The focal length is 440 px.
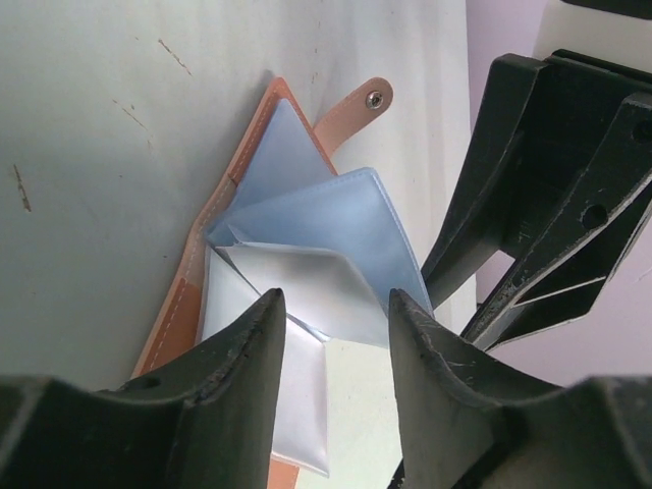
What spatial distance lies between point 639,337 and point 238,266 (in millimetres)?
718

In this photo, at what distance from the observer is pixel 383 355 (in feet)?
1.04

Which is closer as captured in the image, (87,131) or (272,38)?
(87,131)

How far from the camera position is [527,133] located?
18.3cm

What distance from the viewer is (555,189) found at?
0.19m

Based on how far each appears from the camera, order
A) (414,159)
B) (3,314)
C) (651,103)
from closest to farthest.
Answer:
(3,314)
(651,103)
(414,159)

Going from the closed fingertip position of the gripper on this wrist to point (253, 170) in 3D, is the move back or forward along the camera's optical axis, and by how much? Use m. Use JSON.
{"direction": "forward", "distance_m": 0.032}

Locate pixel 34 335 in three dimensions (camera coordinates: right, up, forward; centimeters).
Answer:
(-7.0, -2.2, 10.7)

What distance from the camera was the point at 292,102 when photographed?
20.9 centimetres

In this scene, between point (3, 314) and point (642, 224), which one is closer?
point (3, 314)

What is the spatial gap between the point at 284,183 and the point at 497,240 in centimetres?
10.8

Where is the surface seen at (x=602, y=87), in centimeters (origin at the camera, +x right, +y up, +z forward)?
(10.3, 5.9, 15.9)

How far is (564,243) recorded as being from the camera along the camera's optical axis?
0.527 feet

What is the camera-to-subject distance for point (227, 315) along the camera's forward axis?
16.1 centimetres

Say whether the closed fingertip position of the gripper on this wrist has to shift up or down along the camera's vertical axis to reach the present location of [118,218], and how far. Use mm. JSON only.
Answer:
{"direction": "up", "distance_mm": 26}

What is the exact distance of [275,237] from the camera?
16.1 centimetres

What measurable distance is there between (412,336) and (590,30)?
14.4 cm

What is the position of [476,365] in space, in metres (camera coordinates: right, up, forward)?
(0.028, -0.023, 0.081)

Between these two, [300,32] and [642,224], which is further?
[300,32]

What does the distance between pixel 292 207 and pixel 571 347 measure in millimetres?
705

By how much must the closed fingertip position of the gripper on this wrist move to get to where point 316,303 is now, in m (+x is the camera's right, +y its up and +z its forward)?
(-0.007, -0.005, 0.022)

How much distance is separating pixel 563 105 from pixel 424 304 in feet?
0.32

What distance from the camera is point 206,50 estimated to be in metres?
0.16

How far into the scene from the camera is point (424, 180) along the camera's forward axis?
1.357ft

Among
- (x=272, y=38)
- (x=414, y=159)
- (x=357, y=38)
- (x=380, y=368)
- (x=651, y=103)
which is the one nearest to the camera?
(x=651, y=103)

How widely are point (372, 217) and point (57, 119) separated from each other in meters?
0.10

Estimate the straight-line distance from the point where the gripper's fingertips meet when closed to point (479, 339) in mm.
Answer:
66
